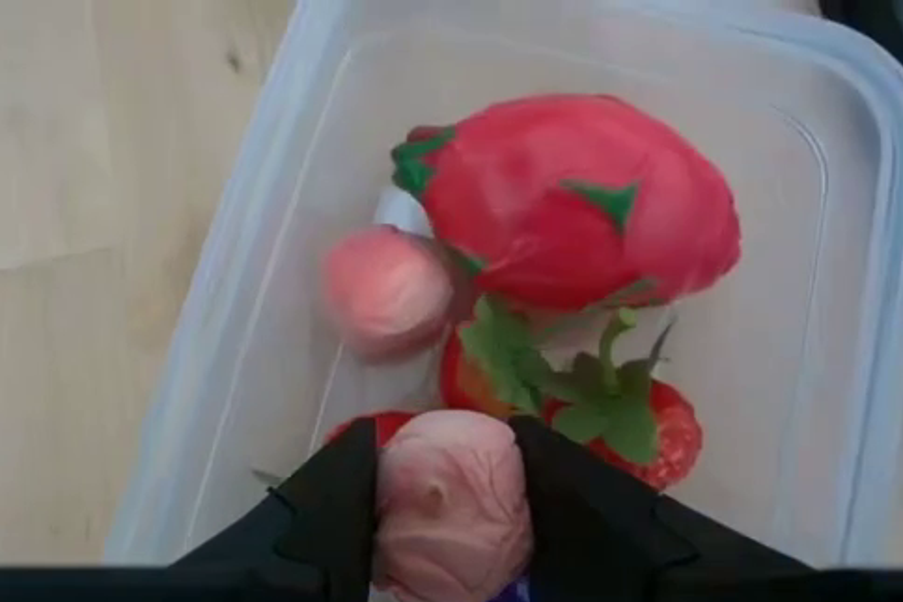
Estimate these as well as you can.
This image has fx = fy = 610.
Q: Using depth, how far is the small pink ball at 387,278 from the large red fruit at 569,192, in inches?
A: 1.6
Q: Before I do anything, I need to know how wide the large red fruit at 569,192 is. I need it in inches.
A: 1.7
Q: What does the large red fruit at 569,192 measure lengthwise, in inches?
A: 2.4
